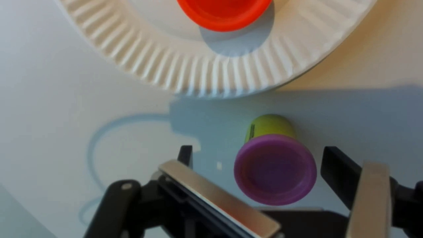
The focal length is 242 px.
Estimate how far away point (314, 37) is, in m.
0.154
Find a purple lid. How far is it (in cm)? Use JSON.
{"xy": [275, 169], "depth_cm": 15.7}
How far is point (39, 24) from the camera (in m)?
0.197
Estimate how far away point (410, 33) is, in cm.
15.5
